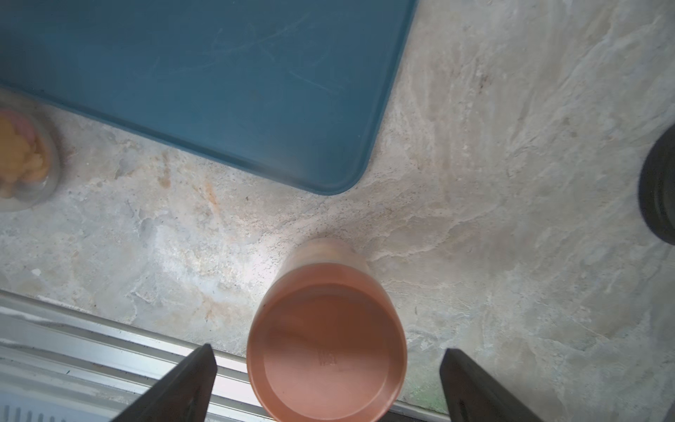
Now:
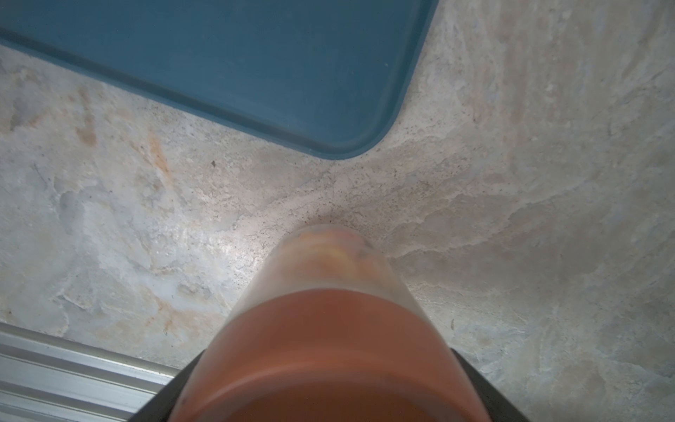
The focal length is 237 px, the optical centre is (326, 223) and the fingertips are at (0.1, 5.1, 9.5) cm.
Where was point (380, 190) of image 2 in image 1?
[359, 214]
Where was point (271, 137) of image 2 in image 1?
[284, 181]
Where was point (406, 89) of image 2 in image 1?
[372, 150]
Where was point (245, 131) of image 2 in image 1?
[268, 178]
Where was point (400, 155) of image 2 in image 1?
[371, 191]
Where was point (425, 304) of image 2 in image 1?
[395, 295]
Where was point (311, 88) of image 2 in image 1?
[311, 150]
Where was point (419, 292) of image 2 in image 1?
[390, 286]
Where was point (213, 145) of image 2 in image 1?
[247, 186]
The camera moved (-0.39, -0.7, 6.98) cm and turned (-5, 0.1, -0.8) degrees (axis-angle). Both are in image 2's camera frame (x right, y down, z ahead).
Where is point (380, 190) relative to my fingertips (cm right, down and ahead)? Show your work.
Match in image 1: (359, 214)
Lens distortion: small
Corrected for the turn = (359, 214) rotated by (5, -0.1, 0.8) degrees = (359, 194)
Shift in x = 359 - 380 = -21 px
Pixels from centre = 359 - 326 = 33 px
Depth = (focal length * move right - pixels from centre * move ahead) / shift = (237 * (-0.39) - 33 * 6.98) / (-21) = (-92.43 - 230.34) / (-21) = -322.77 / (-21) = 15.4 cm
Right of the camera = (x - centre x) * depth / focal length = (380 - 326) * 15.4 / 237 = 3.5 cm
Down from the camera = (y - centre y) * depth / focal length = (190 - 223) * 15.4 / 237 = -2.1 cm
From the fingertips = (right, down, depth) - fingertips = (3.5, -2.1, 15.4) - (0.1, 5.1, 9.5) = (3.4, -7.2, 5.9) cm
Between the fingers? no
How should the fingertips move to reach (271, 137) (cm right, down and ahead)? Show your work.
Match in image 1: (284, 181)
Lens distortion: small
Corrected for the turn = (284, 181) rotated by (5, -0.1, 0.8) degrees = (283, 159)
Shift in y = 159 - 137 = 22 px
Pixels from centre = 159 - 223 = -64 px
Depth = (focal length * move down - pixels from centre * move ahead) / shift = (237 * (-0.7) - (-64) * 6.98) / 22 = (-165.9 - (-446.72)) / 22 = 280.82 / 22 = 12.8 cm
Right of the camera: about -3.0 cm
Down from the camera: about -4.3 cm
From the fingertips = (right, down, depth) - fingertips = (-3.0, -4.3, 12.8) - (0.1, 5.1, 9.5) = (-3.1, -9.4, 3.3) cm
Between the fingers? no
